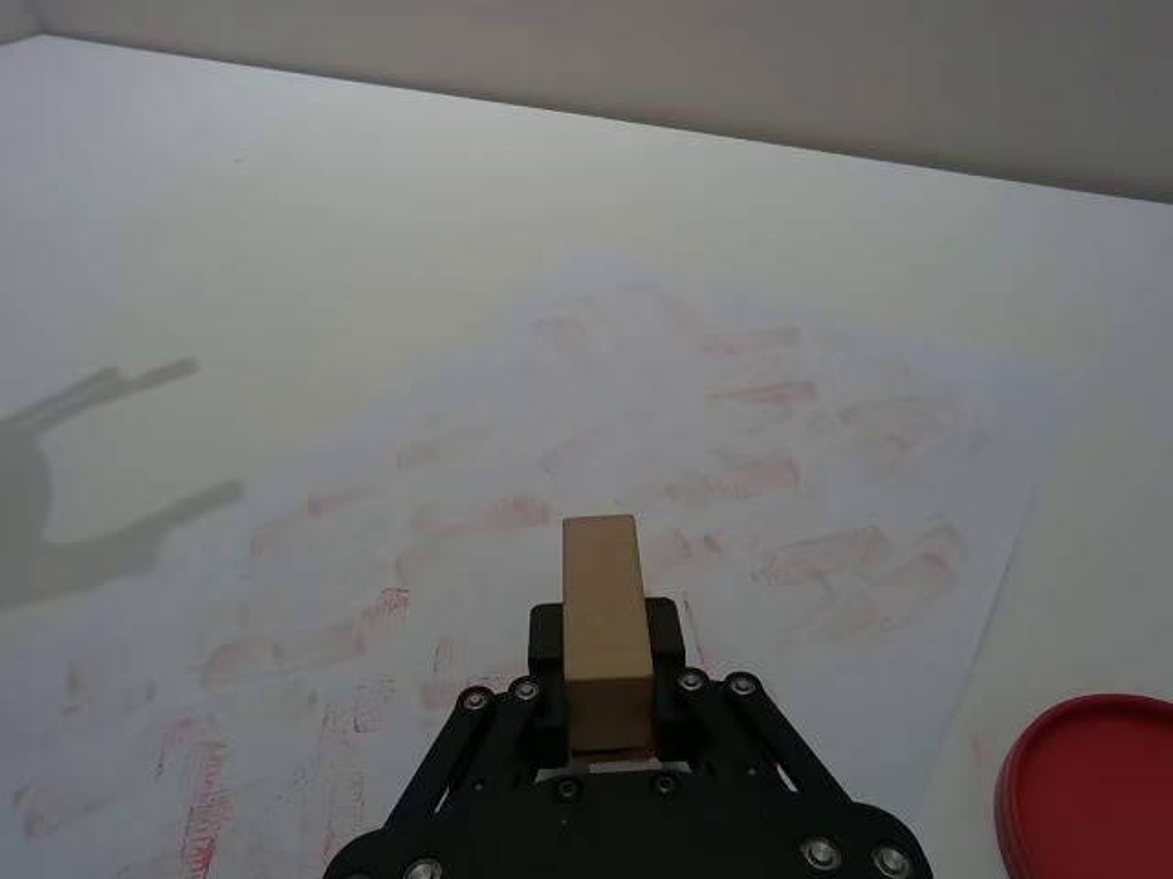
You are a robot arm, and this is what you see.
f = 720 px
If you measured the small light-tan wooden rectangular stamp @ x=605, y=586 with a tape, what would you get along its longest side, in cm? A rough figure will do.

5 centimeters

How far should the jaws open to grab the small light-tan wooden rectangular stamp @ x=605, y=586, in cm? A rough figure will do.

2 centimeters

